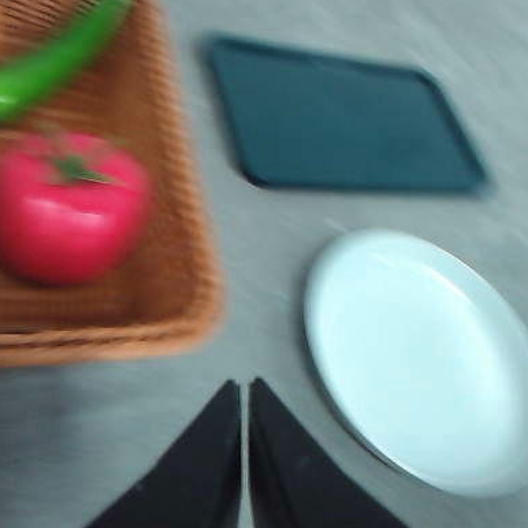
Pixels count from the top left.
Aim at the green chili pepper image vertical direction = up
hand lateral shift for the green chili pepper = left by 14 cm
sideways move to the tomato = left by 9 cm
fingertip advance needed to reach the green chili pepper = 27 cm
